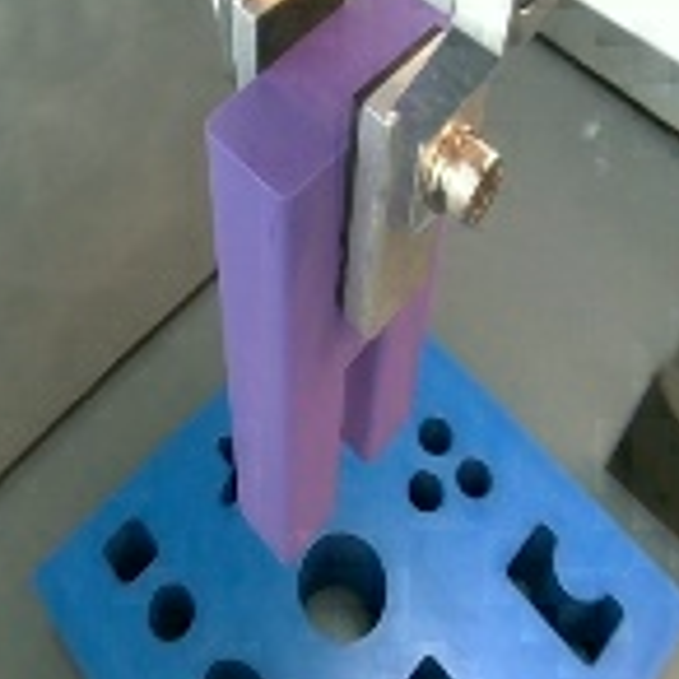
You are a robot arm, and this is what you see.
Okay, the spot at column 397, row 369 versus the spot at column 276, row 34: which one's closer to the camera?
Answer: The spot at column 276, row 34
Report the depth value at the spot at column 458, row 309.
Answer: 50.2 cm
Can you tell how far the spot at column 416, row 188 is from the camera?
Answer: 12.5 cm
Find the distance between the spot at column 481, row 351 and the camera.
Answer: 48.7 cm
Is the spot at column 444, row 295 nearer to the point the photo was taken from than the spot at column 616, row 616?
Answer: No
